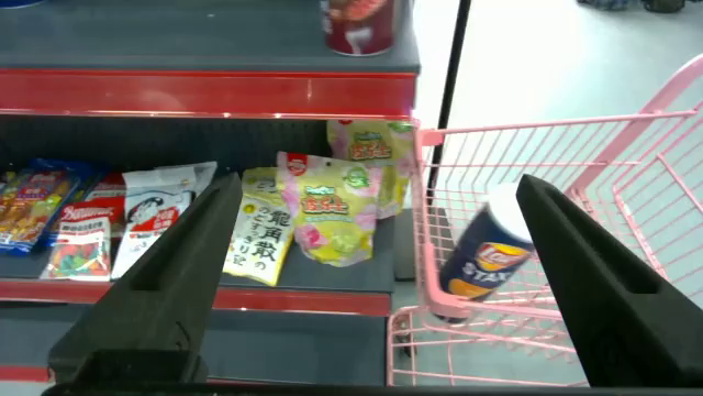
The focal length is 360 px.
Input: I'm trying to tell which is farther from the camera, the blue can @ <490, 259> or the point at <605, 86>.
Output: the point at <605, 86>
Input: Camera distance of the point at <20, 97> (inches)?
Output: 13.2 inches
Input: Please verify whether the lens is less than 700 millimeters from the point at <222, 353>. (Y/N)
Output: N
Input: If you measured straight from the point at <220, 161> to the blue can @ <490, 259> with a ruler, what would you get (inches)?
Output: 24.6 inches
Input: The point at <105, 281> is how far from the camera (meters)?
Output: 0.648 meters
